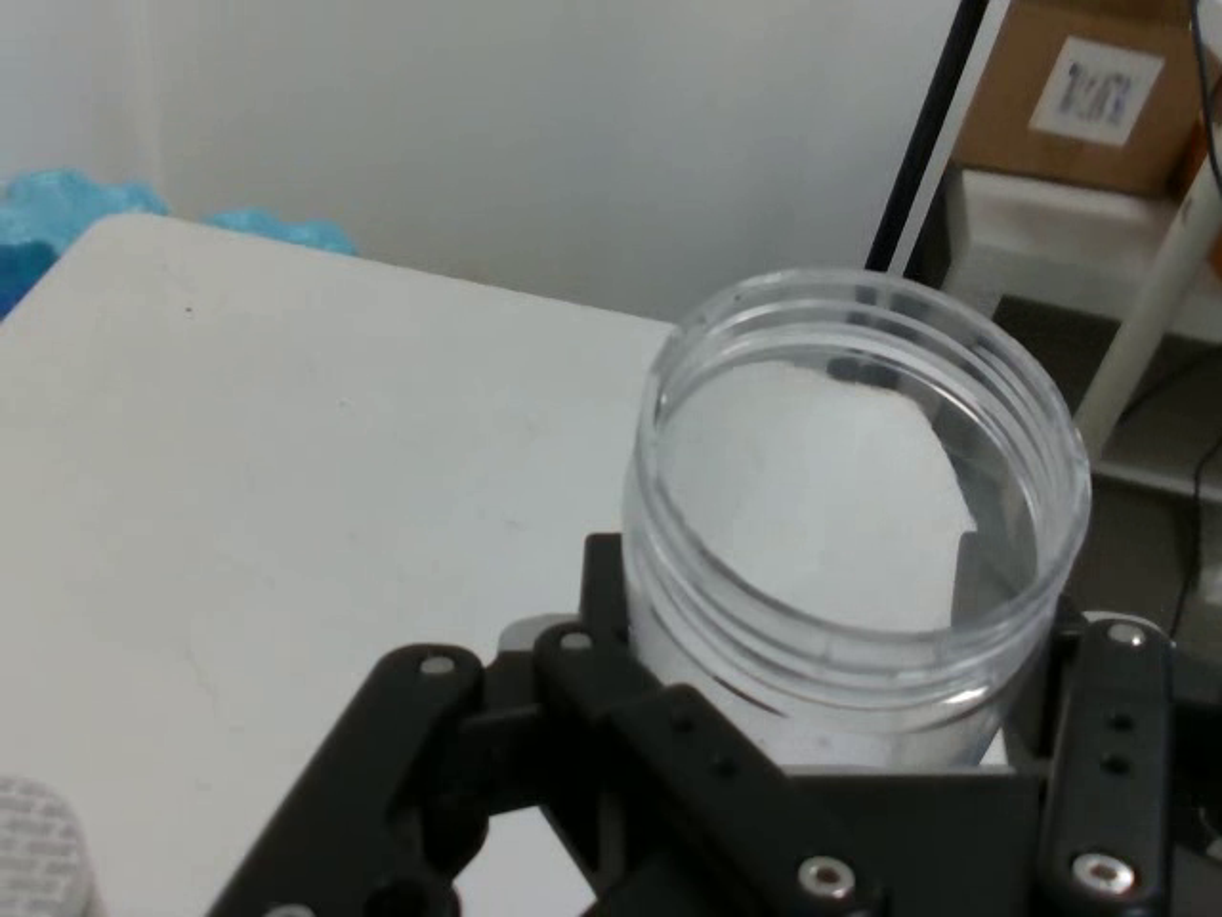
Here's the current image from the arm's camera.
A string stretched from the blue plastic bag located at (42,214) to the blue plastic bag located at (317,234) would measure eight inches.
